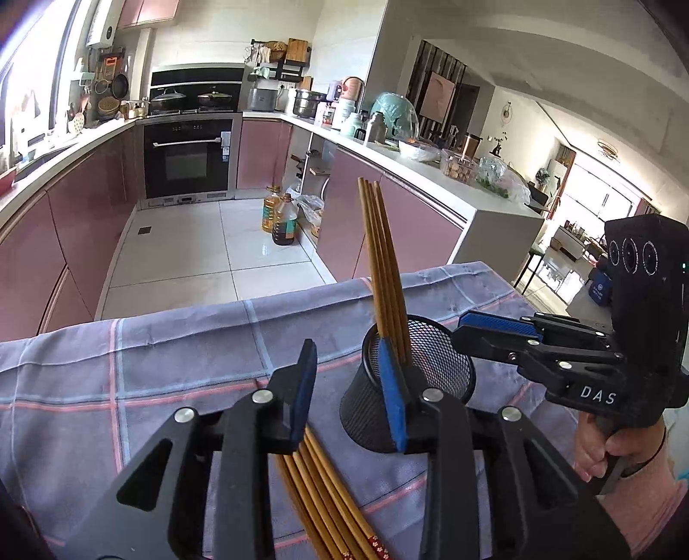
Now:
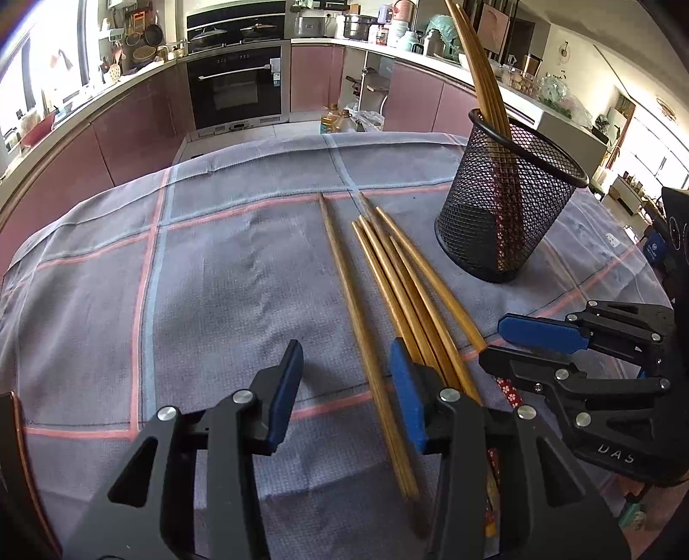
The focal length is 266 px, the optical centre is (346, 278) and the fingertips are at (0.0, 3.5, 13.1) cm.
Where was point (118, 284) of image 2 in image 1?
[97, 447]
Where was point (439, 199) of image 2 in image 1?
[347, 375]
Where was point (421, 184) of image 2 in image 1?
[332, 358]
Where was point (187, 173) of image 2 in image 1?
[130, 340]
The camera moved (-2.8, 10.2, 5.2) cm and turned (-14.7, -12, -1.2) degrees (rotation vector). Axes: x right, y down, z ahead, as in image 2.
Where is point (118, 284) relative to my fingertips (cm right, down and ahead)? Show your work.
Match in image 1: (97, 447)
Lens distortion: too large to triangulate
Estimated depth: about 13.7 cm
Right of the camera: about -16.3 cm
Down from the camera: about 0.4 cm
From the fingertips = (right, down, depth) - fingertips = (-16.3, 0.4, 13.7) - (0.0, 3.5, 13.1) = (-16.3, -3.1, 0.6) cm
Between the fingers? no
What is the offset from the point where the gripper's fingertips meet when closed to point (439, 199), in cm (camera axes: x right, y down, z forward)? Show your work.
Match in image 1: (347, 375)
Lens distortion: too large to triangulate
Estimated depth: about 22.2 cm
Right of the camera: about 8.4 cm
Down from the camera: about -7.2 cm
From the fingertips = (right, down, depth) - fingertips = (8.4, -7.2, 22.2) - (0.0, 3.5, 13.1) = (8.4, -10.7, 9.1) cm
Between the fingers? no
